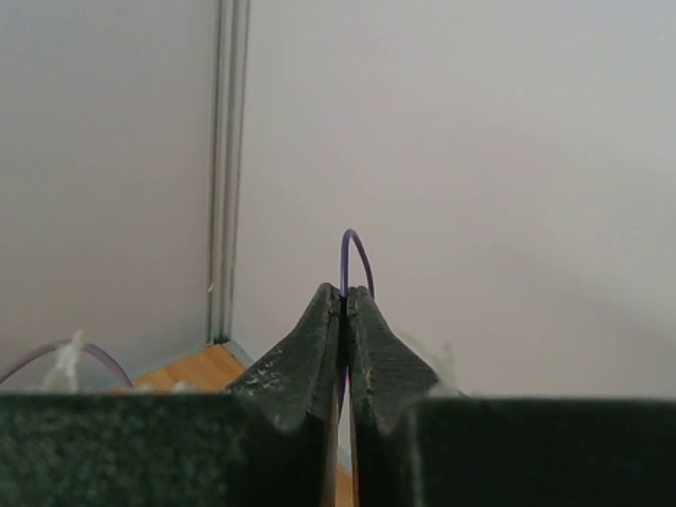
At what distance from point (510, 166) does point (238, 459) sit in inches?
19.51

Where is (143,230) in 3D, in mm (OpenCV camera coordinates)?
(-274, -32, 802)

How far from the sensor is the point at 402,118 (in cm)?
57.1

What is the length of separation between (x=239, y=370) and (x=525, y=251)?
0.547 m

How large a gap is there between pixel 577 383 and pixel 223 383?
1.789 ft

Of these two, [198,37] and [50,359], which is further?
[50,359]

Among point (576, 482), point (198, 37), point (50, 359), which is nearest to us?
point (576, 482)

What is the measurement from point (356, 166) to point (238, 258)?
12.93 inches

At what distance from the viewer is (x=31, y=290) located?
73.1 cm

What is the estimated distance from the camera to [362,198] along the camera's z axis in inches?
25.54

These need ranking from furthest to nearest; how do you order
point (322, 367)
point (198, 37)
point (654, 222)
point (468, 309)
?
1. point (198, 37)
2. point (468, 309)
3. point (654, 222)
4. point (322, 367)

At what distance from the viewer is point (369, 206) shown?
25.33 inches

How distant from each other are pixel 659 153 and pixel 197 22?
562mm

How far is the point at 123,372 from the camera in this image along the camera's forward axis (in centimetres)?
86.8

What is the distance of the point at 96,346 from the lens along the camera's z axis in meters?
0.837

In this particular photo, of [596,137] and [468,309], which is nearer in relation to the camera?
[596,137]

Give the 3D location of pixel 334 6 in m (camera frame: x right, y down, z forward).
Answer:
(-0.004, -0.268, 0.601)

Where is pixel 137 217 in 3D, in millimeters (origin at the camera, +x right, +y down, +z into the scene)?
(-277, -50, 787)

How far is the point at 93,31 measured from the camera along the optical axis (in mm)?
634

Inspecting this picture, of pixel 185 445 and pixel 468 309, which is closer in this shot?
pixel 185 445

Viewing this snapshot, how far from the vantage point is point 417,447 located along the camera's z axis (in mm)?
33

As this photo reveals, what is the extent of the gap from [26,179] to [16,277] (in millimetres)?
129

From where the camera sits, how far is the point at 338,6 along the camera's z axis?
0.595m
